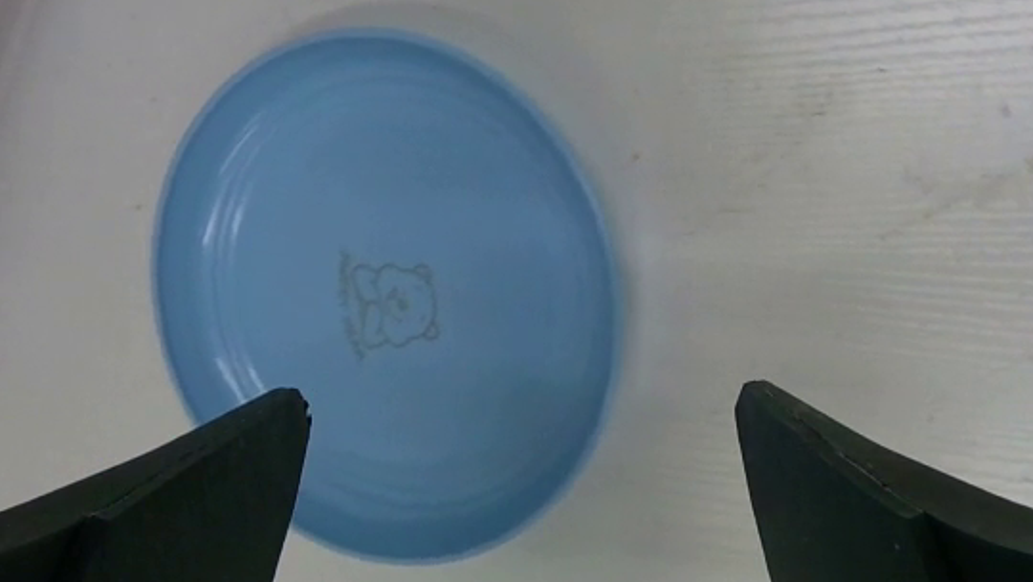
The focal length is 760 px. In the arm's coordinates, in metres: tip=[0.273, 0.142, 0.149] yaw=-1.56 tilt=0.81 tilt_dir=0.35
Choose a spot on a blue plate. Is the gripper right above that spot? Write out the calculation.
Blue plate: pixel (383, 247)
Spot straight below the gripper: (653, 313)
Gap right in the image ≈ -0.100 m
Gap up in the image ≈ 0.024 m
Image right, in the arm's axes = (cos(yaw), sin(yaw)) = (cos(-1.56), sin(-1.56)) = (0.011, -1.000)
Image up, in the arm's axes = (-sin(yaw), cos(yaw)) = (1.000, 0.011)
Move = gap right × image right + gap up × image up = -0.100 × (0.011, -1.000) + 0.024 × (1.000, 0.011) = (0.023, 0.100) m
Goal = tip + move = (0.273, 0.142) + (0.023, 0.100) = (0.296, 0.242) m
Distance to move = √(0.023² + 0.100²) = 0.103 m
Lined up (within 0.02 m)? 0.103 ≥ 0.02, so no
